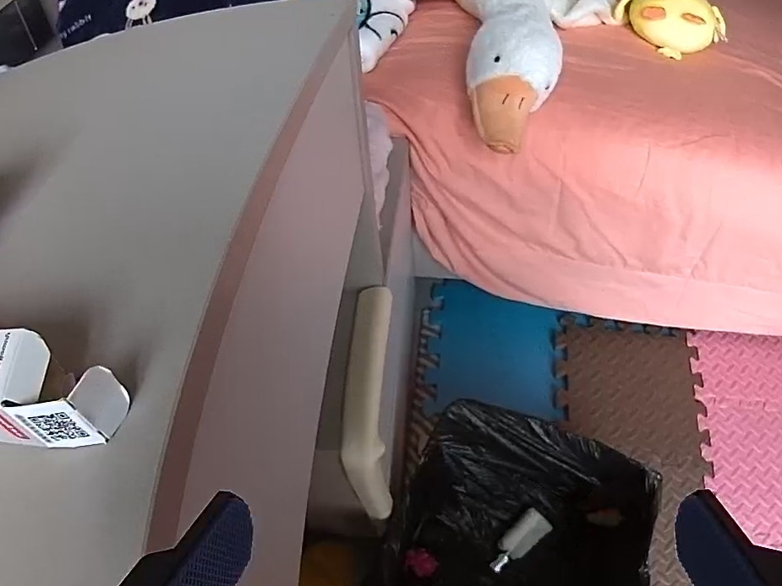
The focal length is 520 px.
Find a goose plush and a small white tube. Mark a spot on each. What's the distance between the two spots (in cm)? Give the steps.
Goose plush: at (516, 21), depth ≈ 64.0 cm
Small white tube: at (522, 536), depth ≈ 79.4 cm
Difference across the image ≈ 77.3 cm
Depth difference = 79.4 - 64.0 = 15.4 cm
Distance = √(difference across the image² + depth difference²) = √(77.3² + 15.4²) = 78.8 cm
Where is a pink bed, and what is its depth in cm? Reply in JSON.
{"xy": [676, 165], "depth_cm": 70.3}
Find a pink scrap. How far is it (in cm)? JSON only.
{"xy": [420, 563], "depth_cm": 75.7}
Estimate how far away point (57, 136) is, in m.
0.204
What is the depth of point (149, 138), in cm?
19.7
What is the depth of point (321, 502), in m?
0.613
